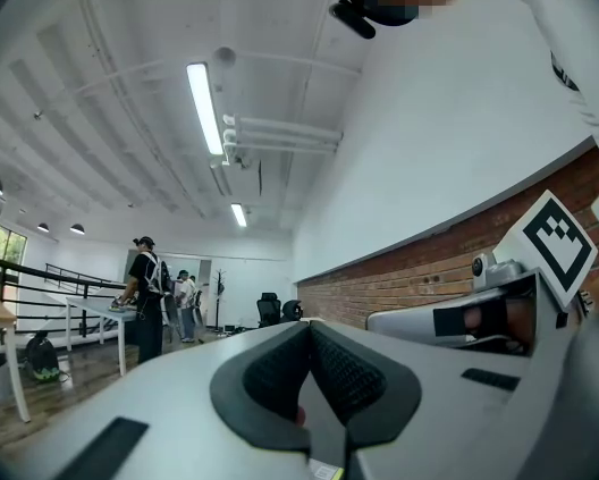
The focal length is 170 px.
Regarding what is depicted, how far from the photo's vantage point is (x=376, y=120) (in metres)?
1.138

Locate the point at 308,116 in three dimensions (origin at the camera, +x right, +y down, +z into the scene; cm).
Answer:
(9.8, -162.7, 195.7)

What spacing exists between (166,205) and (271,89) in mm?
4514

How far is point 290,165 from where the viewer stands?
277.7 centimetres

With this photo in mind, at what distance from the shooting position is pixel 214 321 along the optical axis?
171.69 inches

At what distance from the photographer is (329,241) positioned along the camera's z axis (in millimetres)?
2094

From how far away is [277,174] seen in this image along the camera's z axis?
310.5cm

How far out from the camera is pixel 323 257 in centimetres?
226.9

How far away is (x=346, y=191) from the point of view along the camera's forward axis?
167.7 centimetres

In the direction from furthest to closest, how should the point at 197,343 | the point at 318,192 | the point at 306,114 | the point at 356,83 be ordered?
the point at 197,343 → the point at 318,192 → the point at 306,114 → the point at 356,83

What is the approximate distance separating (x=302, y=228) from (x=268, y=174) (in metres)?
1.429

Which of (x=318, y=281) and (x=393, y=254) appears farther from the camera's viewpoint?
(x=318, y=281)

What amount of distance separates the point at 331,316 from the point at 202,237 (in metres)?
4.610

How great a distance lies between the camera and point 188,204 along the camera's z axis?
4549mm

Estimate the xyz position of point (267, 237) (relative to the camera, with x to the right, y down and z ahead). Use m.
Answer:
(-1.024, -0.072, 5.367)

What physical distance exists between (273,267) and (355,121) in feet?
14.432

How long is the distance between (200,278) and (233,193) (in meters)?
3.194

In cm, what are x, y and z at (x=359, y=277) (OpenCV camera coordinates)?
(57.6, 36.6, 158.5)

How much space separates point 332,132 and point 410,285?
5.745 ft

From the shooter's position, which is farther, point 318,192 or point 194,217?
point 194,217

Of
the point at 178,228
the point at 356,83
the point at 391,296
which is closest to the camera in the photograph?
the point at 391,296

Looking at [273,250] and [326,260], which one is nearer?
[326,260]

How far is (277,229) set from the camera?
18.059 ft
